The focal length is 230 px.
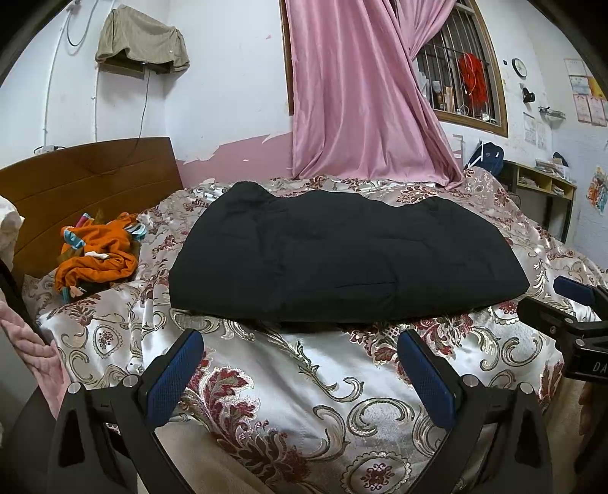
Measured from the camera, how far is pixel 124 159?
90.8 centimetres

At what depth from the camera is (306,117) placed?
1.196 meters

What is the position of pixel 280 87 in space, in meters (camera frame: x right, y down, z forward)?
(-0.126, -1.166, 1.225)

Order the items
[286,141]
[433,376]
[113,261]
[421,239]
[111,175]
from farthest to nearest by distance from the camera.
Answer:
[286,141]
[111,175]
[113,261]
[421,239]
[433,376]

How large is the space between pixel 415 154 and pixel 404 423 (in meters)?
1.496

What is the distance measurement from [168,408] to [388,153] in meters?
1.548

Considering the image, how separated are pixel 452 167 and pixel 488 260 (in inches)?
51.20

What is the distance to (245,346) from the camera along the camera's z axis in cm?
24.2

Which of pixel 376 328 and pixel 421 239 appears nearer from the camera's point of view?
pixel 376 328

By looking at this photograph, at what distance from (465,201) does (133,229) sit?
5.043ft

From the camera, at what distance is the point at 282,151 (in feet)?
4.677

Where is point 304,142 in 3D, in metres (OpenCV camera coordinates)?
(0.027, -0.738, 1.279)

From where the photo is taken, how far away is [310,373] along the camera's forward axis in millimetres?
235

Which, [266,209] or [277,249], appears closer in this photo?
[277,249]

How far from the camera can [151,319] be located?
0.278m

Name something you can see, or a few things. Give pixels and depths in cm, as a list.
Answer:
- folded black padded garment [342,262]: 29.7 cm
- floral satin bed [312,384]: 22.4 cm

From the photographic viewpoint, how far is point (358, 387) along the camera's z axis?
222 millimetres

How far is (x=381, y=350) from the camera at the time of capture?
0.844 ft
